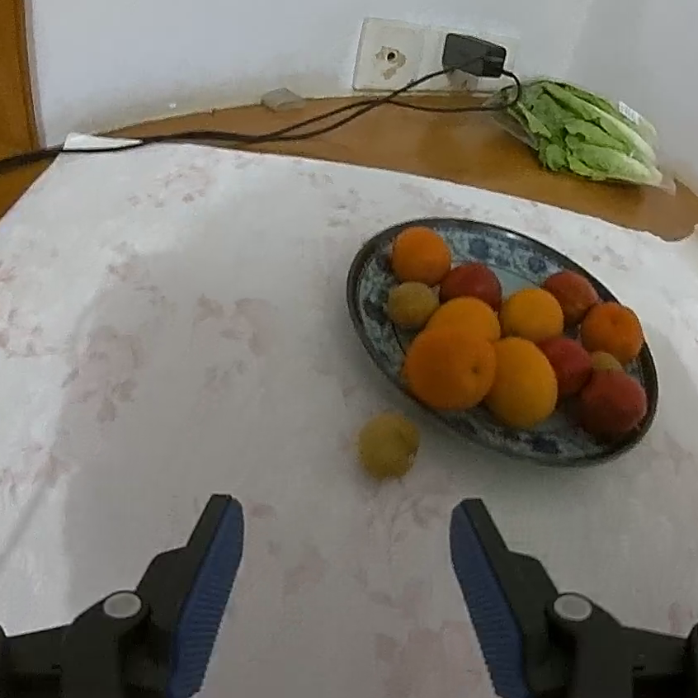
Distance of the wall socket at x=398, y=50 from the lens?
It's about 48.2 centimetres away.
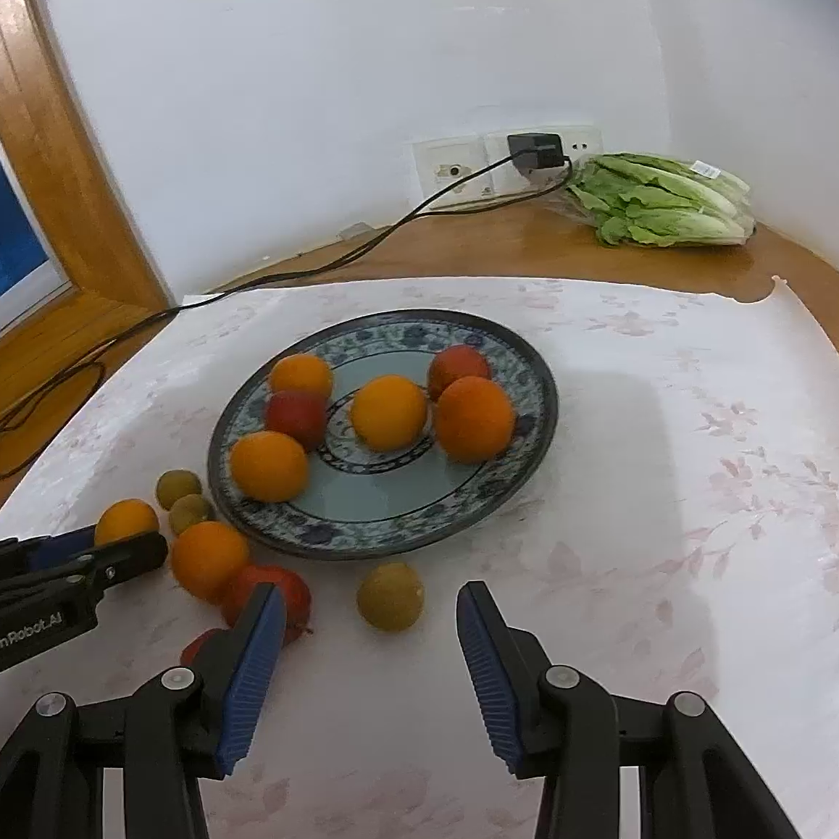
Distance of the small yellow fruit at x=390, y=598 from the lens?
It's about 14.6 centimetres away.
